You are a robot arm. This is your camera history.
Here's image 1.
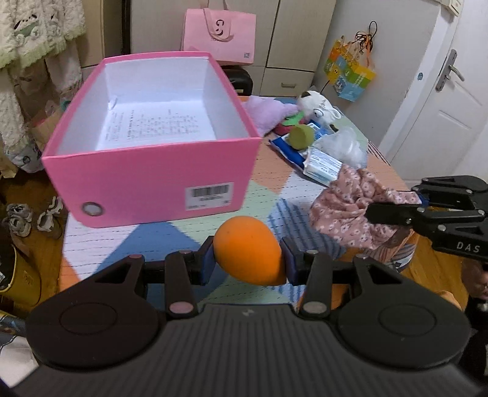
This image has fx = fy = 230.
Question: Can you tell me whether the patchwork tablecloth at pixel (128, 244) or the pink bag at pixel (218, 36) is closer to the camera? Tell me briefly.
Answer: Going with the patchwork tablecloth.

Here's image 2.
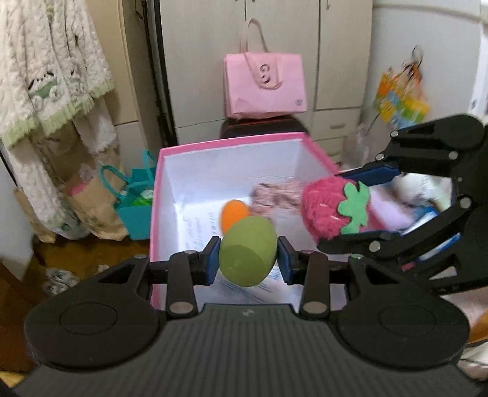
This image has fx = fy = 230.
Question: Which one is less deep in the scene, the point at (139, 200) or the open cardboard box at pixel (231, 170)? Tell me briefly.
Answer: The open cardboard box at pixel (231, 170), it seems.

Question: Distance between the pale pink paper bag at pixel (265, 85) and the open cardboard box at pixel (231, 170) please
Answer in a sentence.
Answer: They're about 62.7 cm apart.

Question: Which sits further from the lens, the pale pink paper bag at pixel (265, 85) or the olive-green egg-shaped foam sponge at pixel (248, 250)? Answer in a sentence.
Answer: It would be the pale pink paper bag.

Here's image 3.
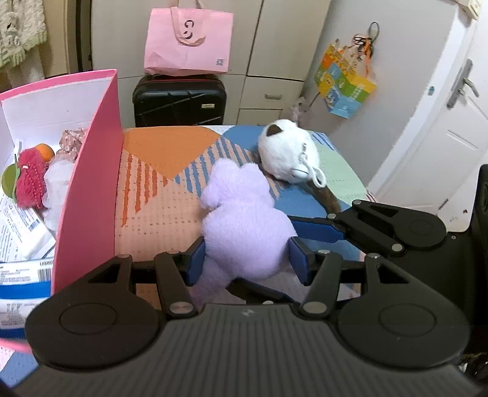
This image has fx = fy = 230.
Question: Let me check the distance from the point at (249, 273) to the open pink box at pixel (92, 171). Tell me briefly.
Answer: Estimated: 13.3 cm.

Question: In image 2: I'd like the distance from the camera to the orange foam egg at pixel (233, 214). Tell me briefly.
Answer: Depth: 29.6 cm.

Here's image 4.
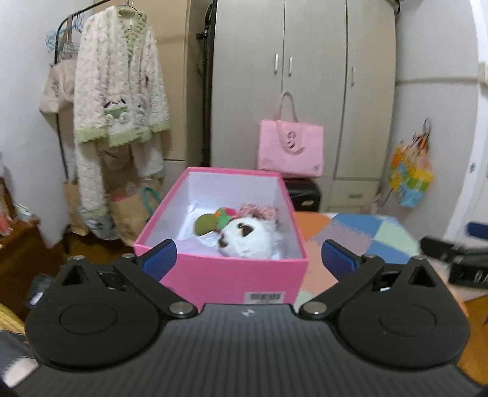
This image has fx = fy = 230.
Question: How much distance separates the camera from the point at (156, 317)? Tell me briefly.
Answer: About 5.4 cm.

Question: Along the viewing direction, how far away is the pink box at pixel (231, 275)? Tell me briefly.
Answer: 24.2 cm from the camera.

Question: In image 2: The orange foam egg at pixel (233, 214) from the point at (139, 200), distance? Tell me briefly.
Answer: 73.6 cm

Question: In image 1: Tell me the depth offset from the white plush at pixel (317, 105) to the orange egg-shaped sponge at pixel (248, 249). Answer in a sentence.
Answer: I'd say -26.9 cm.

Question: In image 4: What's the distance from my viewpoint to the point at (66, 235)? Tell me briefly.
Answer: Roughly 114.7 cm.

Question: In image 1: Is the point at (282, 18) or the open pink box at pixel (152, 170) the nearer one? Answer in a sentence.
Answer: The open pink box at pixel (152, 170) is nearer.

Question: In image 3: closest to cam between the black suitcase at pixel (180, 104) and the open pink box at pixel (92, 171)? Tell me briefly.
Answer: The open pink box, I think.

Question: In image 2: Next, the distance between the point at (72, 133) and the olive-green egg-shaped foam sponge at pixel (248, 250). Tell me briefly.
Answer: 115.7 cm or so.

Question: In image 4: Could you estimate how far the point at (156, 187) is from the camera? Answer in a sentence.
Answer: The depth is 118.2 cm.

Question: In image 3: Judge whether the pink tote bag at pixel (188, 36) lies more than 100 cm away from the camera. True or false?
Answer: false

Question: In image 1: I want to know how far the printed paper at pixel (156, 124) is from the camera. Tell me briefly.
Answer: 35.6 cm or so.

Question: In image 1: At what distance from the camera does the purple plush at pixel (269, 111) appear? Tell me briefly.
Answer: Maybe 36.5 cm.

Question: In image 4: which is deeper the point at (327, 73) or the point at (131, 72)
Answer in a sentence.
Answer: It would be the point at (327, 73).

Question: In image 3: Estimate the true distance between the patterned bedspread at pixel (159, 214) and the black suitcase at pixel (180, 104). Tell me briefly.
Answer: Roughly 62.8 cm.

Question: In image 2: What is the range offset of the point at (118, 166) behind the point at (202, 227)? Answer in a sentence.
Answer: The point at (118, 166) is 61.5 cm farther back.

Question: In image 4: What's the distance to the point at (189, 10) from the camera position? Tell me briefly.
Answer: Approximately 94.8 cm.

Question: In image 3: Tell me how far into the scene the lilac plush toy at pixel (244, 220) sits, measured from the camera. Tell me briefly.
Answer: Close to 14.6 cm.

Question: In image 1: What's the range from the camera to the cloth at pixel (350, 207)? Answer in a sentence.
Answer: It's roughly 19.6 cm from the lens.

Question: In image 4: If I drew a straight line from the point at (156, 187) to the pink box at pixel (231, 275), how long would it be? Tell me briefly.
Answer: Best guess: 105.9 cm.

